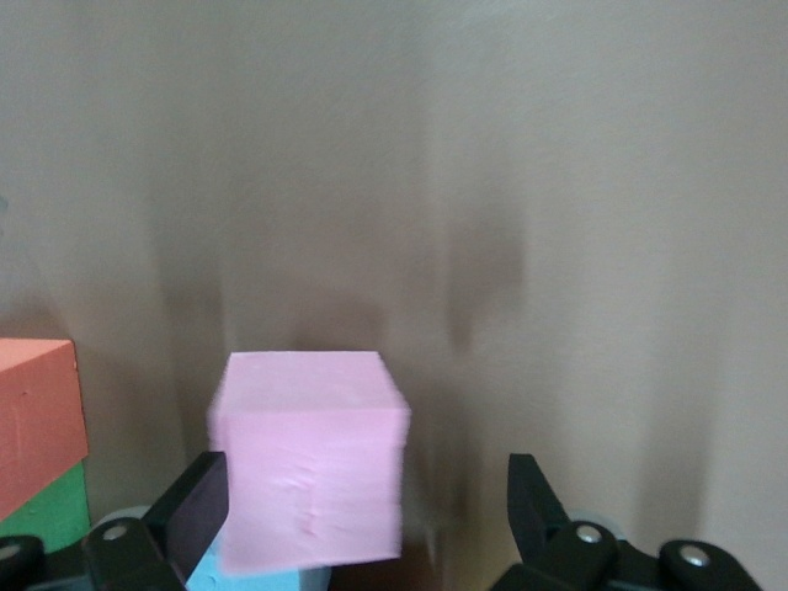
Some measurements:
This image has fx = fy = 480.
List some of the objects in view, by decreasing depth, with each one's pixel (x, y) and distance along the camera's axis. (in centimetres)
green cube: [58, 515]; 22.2 cm
orange cube: [43, 432]; 20.7 cm
pink cube: [313, 442]; 15.4 cm

